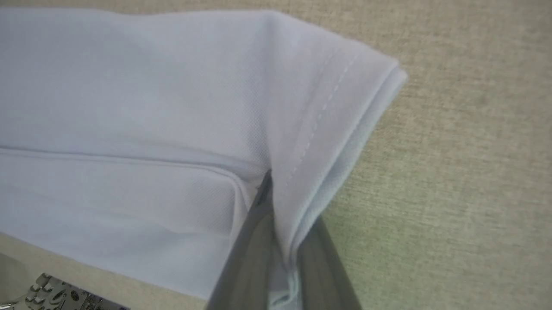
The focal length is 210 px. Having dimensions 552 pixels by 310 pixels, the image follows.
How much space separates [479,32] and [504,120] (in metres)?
0.035

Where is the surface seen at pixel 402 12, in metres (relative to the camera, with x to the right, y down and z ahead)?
(0.047, -0.053, 0.077)

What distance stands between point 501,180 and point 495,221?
0.018 meters

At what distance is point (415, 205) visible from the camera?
0.288 feet

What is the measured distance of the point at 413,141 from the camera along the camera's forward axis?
84 millimetres

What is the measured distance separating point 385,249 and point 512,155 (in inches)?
2.47

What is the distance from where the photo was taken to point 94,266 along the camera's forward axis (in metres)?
0.136

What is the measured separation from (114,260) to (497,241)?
0.672ft

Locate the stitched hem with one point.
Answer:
[327, 103]

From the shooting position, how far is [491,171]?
0.081 metres

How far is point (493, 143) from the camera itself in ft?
0.260

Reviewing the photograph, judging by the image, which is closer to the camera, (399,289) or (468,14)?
(468,14)

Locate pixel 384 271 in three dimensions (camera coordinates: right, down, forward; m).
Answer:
(0.049, 0.054, 0.096)

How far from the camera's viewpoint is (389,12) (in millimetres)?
78

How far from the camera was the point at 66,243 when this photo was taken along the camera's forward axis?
0.138m

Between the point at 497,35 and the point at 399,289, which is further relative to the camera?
the point at 399,289

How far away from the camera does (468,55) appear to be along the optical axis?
76mm
